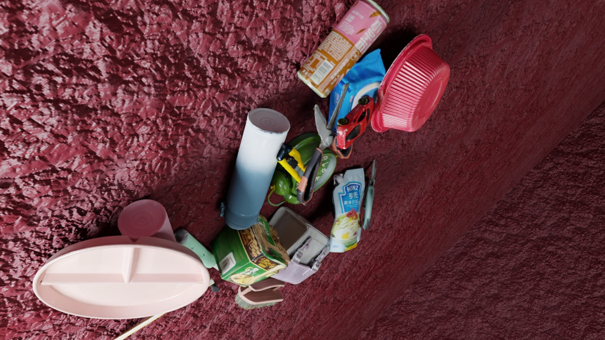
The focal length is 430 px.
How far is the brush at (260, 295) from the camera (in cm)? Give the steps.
Edge pixels: (235, 300), (284, 285)
Actual size across the line of sight: about 12.6 cm
Size in the image = sqrt((284 - 235)^2 + (300 - 285)^2) = 51 px
Depth = focal length * actual size / size in the image = 430 * 12.6 / 51 = 106.2 cm
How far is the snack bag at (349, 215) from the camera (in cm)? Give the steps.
Edge pixels: (350, 169), (345, 251)
Actual size across the line of sight: about 19.0 cm
Size in the image = sqrt((350 - 345)^2 + (251 - 169)^2) = 82 px
Depth = focal length * actual size / size in the image = 430 * 19.0 / 82 = 99.6 cm
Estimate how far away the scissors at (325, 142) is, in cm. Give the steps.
Edge pixels: (348, 83), (301, 203)
Actual size across the line of sight: about 21.0 cm
Size in the image = sqrt((348 - 301)^2 + (203 - 83)^2) = 129 px
Depth = focal length * actual size / size in the image = 430 * 21.0 / 129 = 70.0 cm
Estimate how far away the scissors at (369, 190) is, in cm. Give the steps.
Edge pixels: (374, 159), (364, 229)
Actual size across the line of sight: about 17.2 cm
Size in the image = sqrt((374 - 364)^2 + (229 - 159)^2) = 71 px
Depth = focal length * actual size / size in the image = 430 * 17.2 / 71 = 104.2 cm
